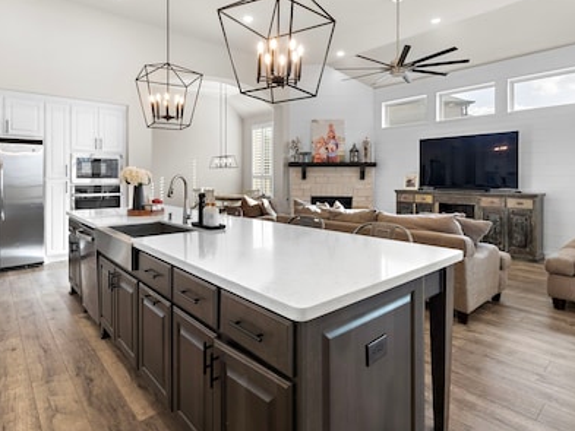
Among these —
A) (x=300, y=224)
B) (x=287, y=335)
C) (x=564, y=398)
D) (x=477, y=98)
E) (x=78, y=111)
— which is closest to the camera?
(x=287, y=335)

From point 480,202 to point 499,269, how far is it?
265 cm

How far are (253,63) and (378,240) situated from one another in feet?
20.0

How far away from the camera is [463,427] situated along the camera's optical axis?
2.00 metres

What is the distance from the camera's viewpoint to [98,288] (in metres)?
2.81

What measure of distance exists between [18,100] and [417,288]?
550 centimetres

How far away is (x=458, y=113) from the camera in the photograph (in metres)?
6.83

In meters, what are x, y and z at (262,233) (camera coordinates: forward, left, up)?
(2.38, 0.16, -0.10)

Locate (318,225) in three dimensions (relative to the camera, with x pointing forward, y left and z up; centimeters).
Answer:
(325, -26, -7)

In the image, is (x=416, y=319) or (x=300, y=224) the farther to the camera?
(x=300, y=224)

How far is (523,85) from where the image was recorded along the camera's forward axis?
6.05 m

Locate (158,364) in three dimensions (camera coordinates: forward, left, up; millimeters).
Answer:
(1934, 655, -743)

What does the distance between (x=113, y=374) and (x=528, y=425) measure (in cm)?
235

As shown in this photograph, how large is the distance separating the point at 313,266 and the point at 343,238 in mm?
714

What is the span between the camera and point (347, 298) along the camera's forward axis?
1177 mm

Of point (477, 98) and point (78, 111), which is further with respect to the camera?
point (477, 98)

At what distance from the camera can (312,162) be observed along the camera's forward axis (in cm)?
763

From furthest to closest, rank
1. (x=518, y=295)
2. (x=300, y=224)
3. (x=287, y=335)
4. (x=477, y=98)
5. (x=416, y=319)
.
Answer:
(x=477, y=98)
(x=518, y=295)
(x=300, y=224)
(x=416, y=319)
(x=287, y=335)

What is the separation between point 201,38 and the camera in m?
6.22

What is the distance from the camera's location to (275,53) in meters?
1.98

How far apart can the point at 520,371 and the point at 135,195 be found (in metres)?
3.24

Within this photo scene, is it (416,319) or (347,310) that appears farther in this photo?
(416,319)

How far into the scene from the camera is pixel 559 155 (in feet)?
18.6
